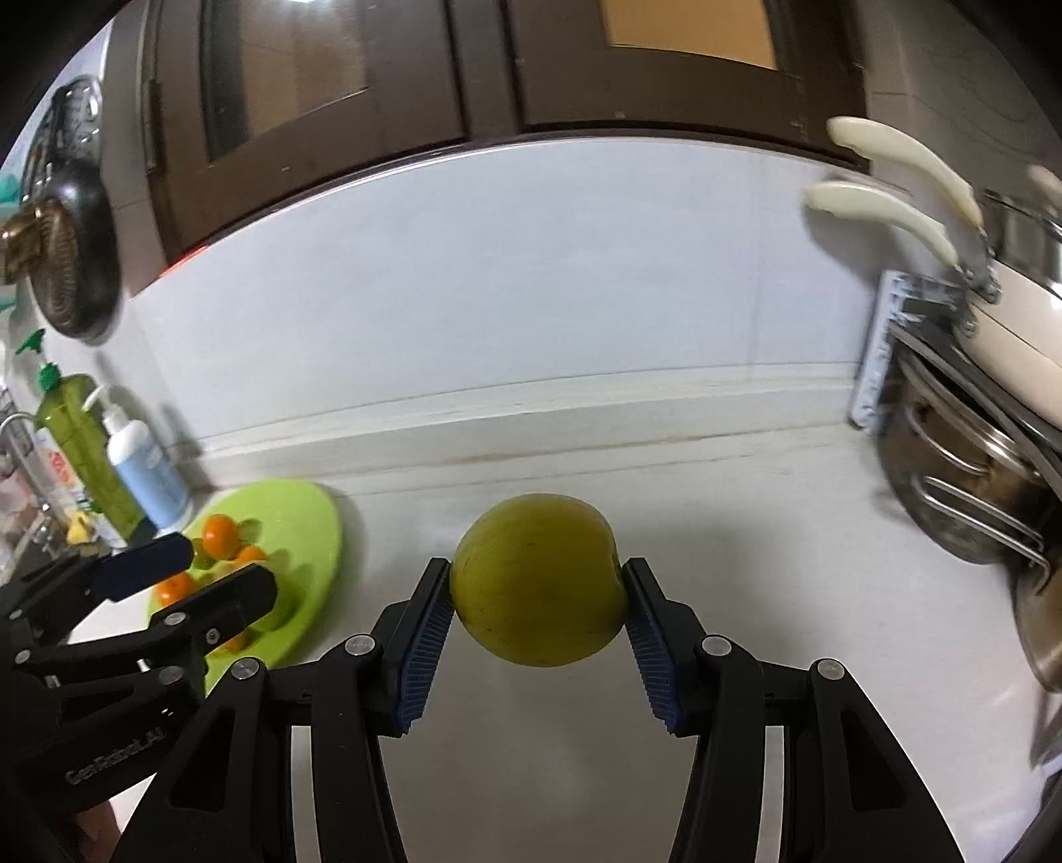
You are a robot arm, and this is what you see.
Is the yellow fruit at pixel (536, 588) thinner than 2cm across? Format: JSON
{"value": false}

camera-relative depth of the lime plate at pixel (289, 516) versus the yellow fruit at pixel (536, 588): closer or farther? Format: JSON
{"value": "farther"}

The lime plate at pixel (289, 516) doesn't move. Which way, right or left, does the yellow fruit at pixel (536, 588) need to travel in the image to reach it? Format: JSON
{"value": "left"}

